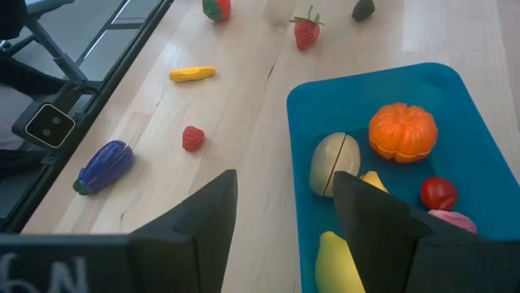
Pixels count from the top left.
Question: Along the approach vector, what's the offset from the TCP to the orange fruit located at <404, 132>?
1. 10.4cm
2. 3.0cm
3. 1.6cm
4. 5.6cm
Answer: 1.

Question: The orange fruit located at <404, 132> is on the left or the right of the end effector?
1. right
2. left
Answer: 1.

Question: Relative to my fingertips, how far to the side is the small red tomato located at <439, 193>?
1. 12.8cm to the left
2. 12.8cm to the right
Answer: 2.

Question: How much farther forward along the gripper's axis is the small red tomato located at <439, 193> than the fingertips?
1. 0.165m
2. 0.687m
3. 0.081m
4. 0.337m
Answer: 3.

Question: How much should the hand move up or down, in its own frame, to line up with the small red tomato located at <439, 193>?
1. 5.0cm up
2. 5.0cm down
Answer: 2.

